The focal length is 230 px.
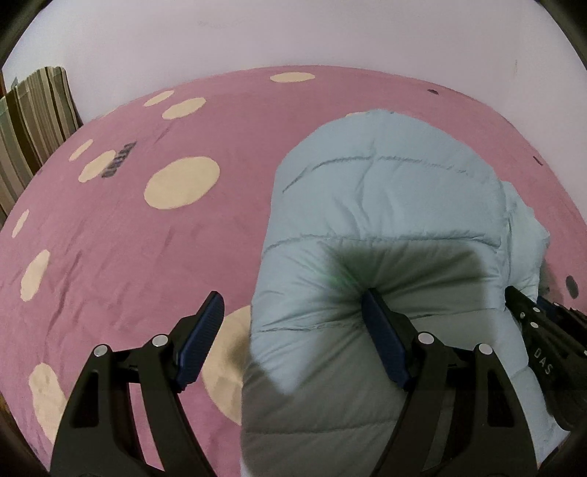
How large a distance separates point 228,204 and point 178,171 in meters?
0.106

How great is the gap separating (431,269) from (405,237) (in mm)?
24

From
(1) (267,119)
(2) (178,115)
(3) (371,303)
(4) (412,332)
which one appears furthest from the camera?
(2) (178,115)

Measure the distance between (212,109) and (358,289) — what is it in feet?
1.355

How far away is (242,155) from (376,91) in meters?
0.351

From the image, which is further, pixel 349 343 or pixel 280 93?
pixel 280 93

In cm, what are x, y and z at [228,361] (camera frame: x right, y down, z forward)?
(-4.2, 7.9, 12.6)

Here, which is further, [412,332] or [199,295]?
[199,295]

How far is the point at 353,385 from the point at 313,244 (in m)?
0.066

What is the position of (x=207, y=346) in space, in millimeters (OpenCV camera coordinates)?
(-37, 48, 87)

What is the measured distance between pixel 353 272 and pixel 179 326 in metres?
0.082

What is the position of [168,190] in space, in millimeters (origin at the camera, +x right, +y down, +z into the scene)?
(-144, -55, 230)

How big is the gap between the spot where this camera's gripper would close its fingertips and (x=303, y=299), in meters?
0.034

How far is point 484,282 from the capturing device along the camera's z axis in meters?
0.091

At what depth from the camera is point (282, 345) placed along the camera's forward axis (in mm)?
89

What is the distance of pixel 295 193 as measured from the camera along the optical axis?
12.6 cm

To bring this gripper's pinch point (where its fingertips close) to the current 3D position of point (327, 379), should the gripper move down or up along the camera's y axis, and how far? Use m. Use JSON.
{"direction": "down", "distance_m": 0.020}

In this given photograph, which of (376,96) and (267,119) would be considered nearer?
(267,119)

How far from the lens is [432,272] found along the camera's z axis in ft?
0.329

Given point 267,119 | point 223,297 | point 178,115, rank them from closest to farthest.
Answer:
point 223,297, point 267,119, point 178,115

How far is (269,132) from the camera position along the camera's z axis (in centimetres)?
28.3

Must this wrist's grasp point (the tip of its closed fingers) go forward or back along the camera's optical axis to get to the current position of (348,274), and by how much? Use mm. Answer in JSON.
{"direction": "back", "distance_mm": 27}

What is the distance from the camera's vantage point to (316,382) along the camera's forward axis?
75 mm

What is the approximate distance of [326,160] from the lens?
12.5 centimetres

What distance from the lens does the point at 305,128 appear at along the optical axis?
0.933 feet

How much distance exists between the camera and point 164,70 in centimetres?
53.0

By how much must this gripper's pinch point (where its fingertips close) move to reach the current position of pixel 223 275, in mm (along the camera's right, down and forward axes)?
(-52, -6, 34)
